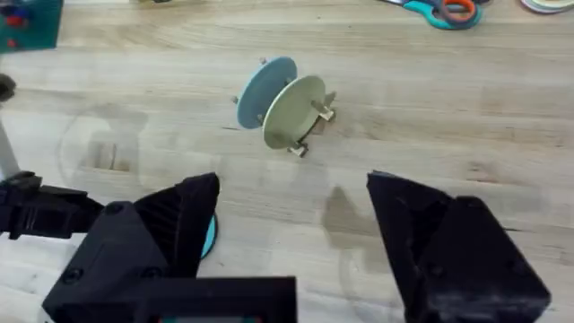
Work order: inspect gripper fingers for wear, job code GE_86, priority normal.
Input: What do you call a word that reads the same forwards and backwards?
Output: A palindrome
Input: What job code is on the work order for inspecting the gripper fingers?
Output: GE_86
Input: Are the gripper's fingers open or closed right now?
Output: Open
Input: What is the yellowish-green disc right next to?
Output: It is right next to a pale blue disc.
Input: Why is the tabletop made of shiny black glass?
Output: It isn't black glass; the tabletop is light-coloured and looks like wood.
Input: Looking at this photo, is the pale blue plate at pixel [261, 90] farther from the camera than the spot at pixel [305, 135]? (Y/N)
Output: N
